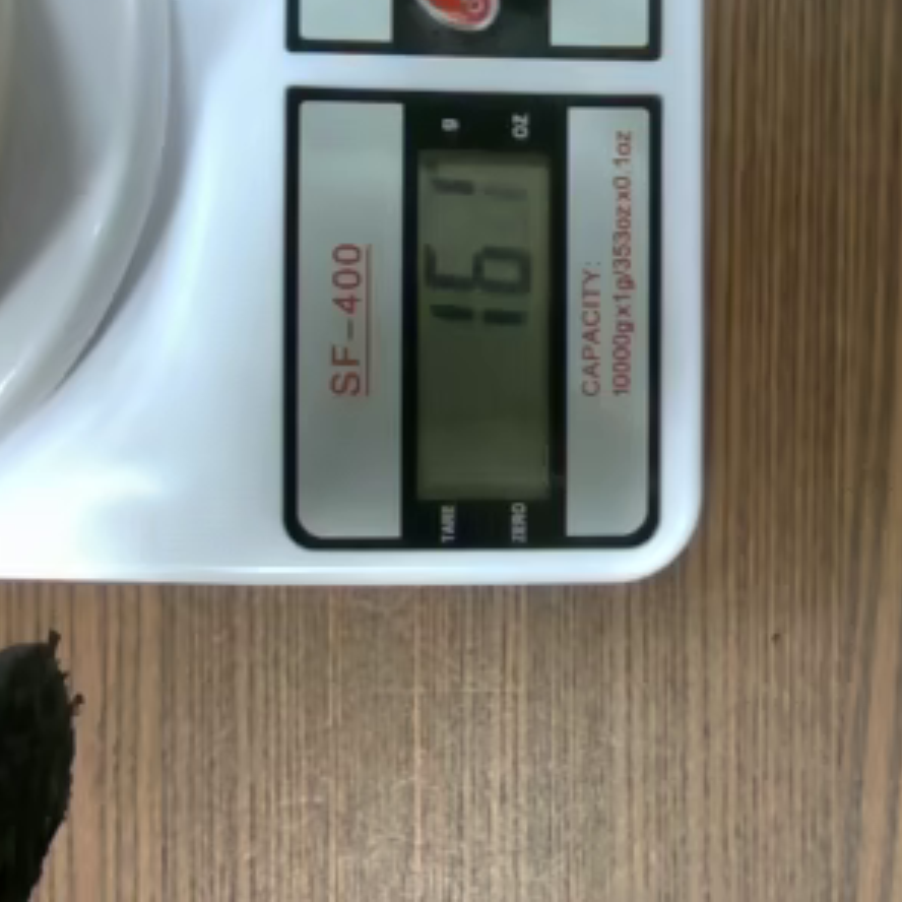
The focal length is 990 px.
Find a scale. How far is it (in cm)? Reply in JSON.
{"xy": [312, 355], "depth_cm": 14.6}
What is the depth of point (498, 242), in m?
0.147
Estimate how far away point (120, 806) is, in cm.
16.9
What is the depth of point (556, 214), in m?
0.148
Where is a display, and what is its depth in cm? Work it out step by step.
Position in the image: (479, 187)
Edges: (484, 153), (484, 498)
Apparent size = 498 − 153 = 345 px
Actual size ≈ 5.1 cm
Depth = focal length × actual size ÷ apparent size = 990 × 5.1 ÷ 345 = 14.6 cm
